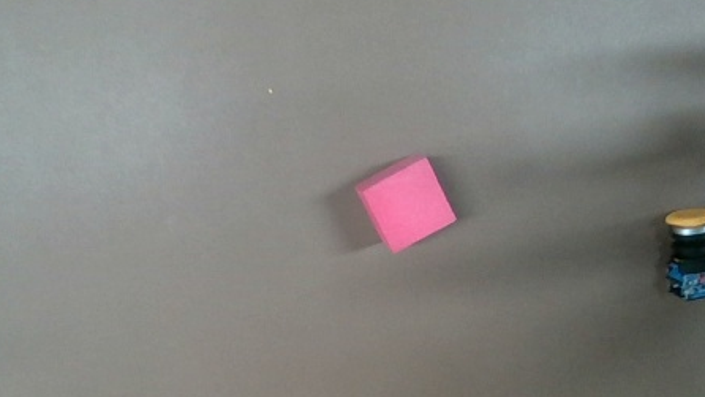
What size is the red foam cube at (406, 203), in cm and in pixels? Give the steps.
Actual size ≈ 6.4 cm
Edge pixels: (389, 168), (424, 237)
Size in pixels = √((424 - 389)² + (237 - 168)²) = 77 px
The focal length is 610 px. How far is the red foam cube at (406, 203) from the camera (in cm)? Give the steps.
Depth = focal length · actual size / size in pixels = 610 · 6.4 / 77 = 50.7 cm
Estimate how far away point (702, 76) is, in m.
0.540
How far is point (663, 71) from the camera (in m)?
0.540
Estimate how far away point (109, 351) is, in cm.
59.5
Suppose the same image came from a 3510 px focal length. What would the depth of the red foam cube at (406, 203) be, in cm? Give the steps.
Depth = focal length · actual size / size in pixels = 3510 · 6.4 / 77 = 291.7 cm
